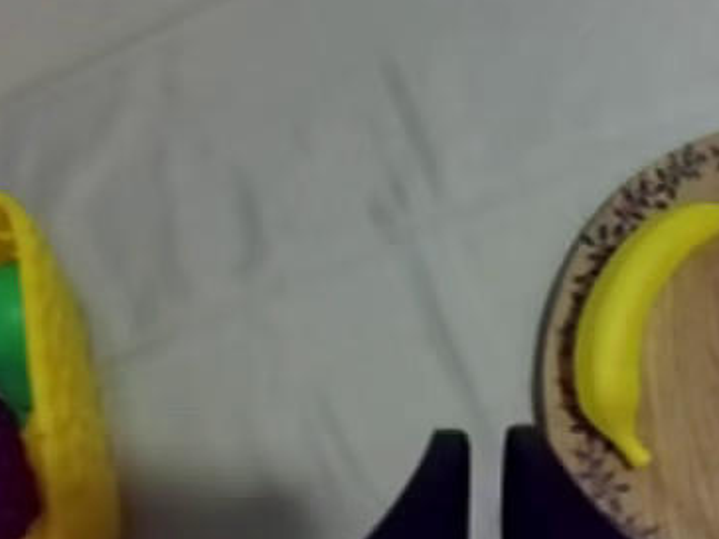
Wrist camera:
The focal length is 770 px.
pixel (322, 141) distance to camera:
49.1 cm
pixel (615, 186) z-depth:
44.7 cm
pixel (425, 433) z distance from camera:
41.8 cm
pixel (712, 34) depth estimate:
47.4 cm
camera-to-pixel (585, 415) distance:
39.3 cm
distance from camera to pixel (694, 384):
39.5 cm
